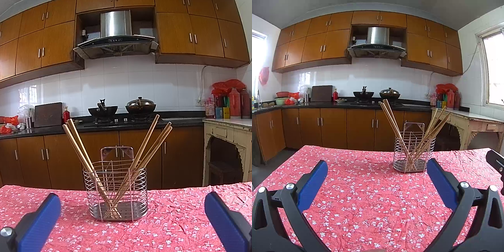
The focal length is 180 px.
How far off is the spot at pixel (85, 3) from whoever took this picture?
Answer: around 1.63 m
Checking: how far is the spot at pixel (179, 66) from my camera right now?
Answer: around 1.99 m
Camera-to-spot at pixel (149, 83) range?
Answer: around 2.02 m
